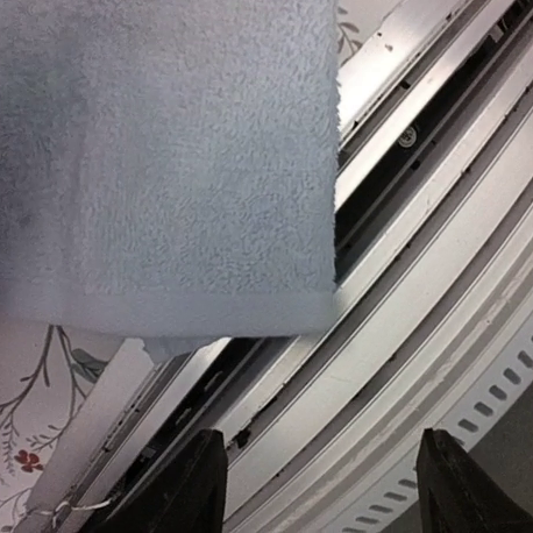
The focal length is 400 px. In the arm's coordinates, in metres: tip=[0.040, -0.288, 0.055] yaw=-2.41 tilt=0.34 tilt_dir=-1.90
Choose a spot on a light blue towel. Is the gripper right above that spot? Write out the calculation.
Light blue towel: pixel (144, 119)
Where the gripper would land: (281, 353)
Error right in the image ≈ -0.039 m
Error up in the image ≈ 0.084 m
Image right, in the arm's axes = (cos(yaw), sin(yaw)) = (cos(-2.41), sin(-2.41)) = (-0.744, -0.668)
Image up, in the arm's axes = (-sin(yaw), cos(yaw)) = (0.668, -0.744)
Move = error right × image right + error up × image up = -0.039 × (-0.744, -0.668) + 0.084 × (0.668, -0.744) = (0.085, -0.036) m
Target = tip + move = (0.040, -0.288) + (0.085, -0.036) = (0.125, -0.324) m
Distance to move = √(0.085² + (-0.036)²) = 0.092 m
Lined up (within 0.02 m)? 0.092 ≥ 0.02, so no
